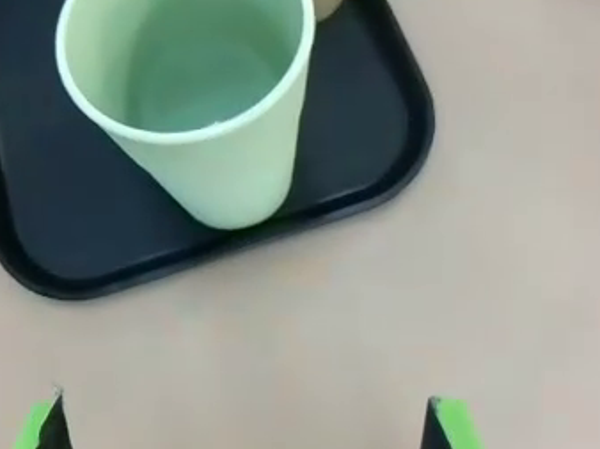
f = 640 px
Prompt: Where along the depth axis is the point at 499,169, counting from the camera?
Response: 35.8cm

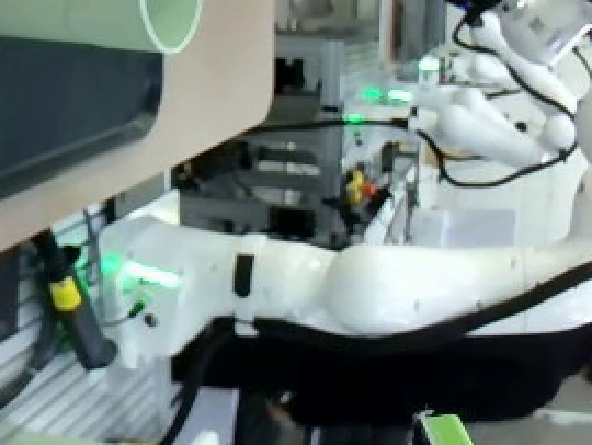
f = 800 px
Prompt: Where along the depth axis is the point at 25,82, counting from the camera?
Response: 56.8cm

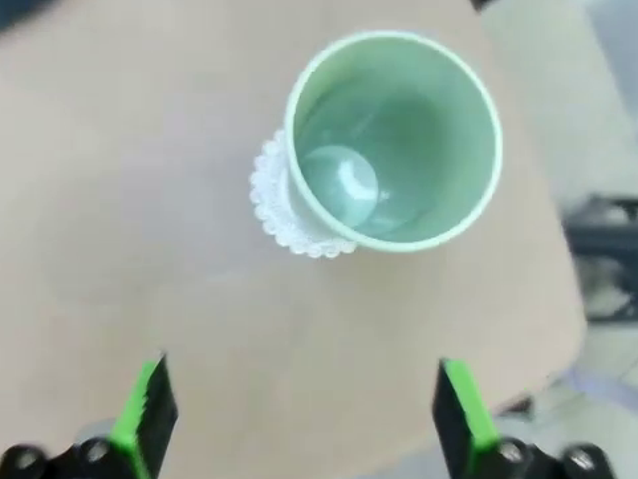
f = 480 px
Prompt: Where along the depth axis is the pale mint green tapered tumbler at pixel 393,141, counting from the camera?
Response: 28.2cm

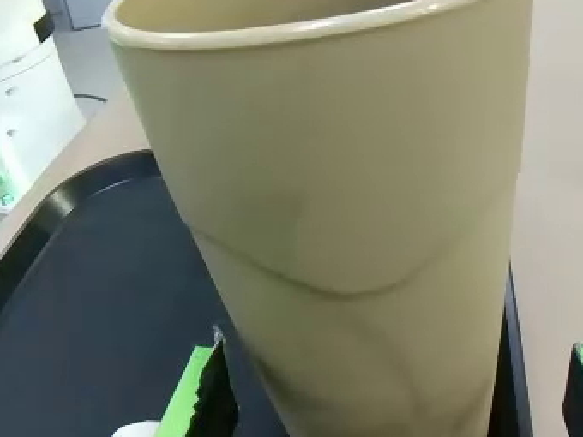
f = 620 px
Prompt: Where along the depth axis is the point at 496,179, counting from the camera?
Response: 11.2cm

